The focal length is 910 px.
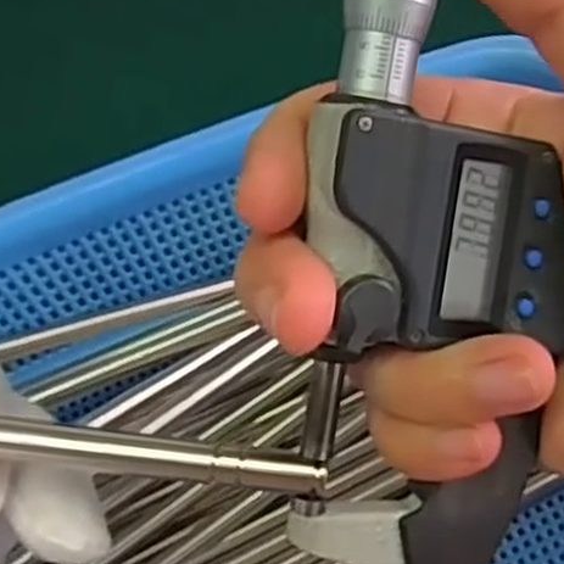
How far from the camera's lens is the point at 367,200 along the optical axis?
15.6cm

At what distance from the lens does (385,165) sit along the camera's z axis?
0.156 m

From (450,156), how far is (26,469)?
0.338ft

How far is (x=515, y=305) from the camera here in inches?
6.64

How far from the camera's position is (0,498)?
183 millimetres

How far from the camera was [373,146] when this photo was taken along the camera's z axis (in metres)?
0.155

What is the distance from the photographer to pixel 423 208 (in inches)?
6.28

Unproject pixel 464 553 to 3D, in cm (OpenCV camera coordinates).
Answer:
(3.8, 5.6, 18.6)

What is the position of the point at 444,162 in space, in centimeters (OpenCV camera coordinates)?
(2.9, -2.1, 15.8)

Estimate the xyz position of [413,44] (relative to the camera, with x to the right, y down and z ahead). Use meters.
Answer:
(0.024, -0.043, 0.163)

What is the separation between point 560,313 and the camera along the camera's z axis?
172mm

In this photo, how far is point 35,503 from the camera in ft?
0.606

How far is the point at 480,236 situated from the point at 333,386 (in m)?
0.040

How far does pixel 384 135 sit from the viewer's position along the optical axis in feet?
0.507
